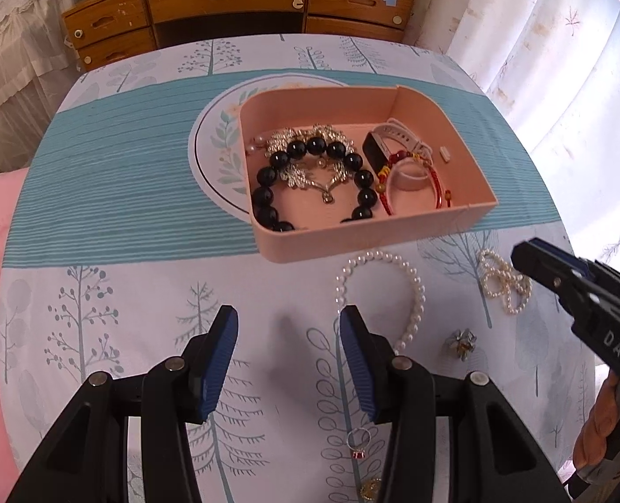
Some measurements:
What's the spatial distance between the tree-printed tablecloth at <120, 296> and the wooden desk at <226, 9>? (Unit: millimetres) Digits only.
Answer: 922
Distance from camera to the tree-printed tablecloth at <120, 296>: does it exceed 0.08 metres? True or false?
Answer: true
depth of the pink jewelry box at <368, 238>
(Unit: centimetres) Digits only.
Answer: 18.7
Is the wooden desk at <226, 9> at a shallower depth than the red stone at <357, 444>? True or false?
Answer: false
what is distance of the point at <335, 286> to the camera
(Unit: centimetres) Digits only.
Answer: 19.5
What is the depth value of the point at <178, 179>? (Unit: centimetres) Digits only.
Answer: 21.3
